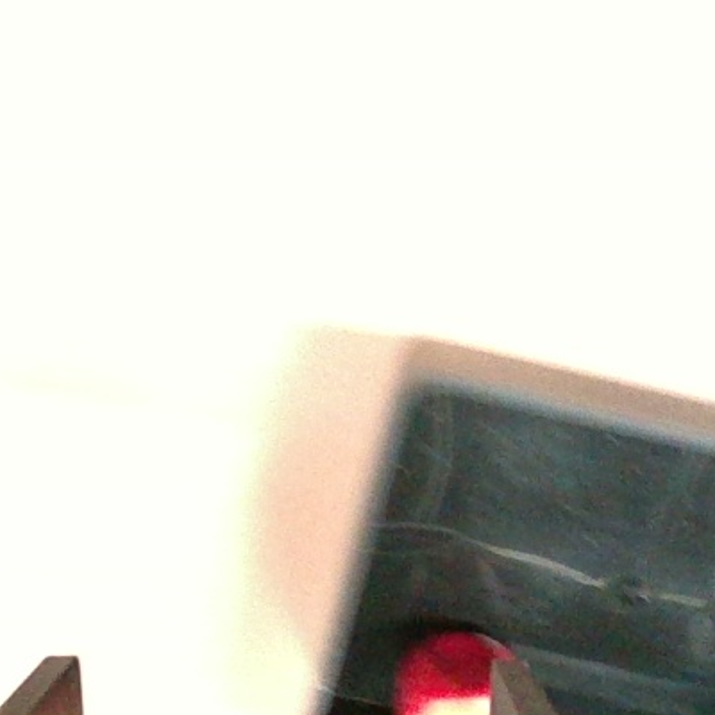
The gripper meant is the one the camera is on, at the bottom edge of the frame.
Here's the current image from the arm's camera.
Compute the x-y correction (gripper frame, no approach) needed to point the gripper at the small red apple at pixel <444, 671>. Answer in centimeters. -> Move the gripper 6.9 cm to the right and 7.7 cm down.
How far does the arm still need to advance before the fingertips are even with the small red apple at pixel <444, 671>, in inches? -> 7.4 in or so.
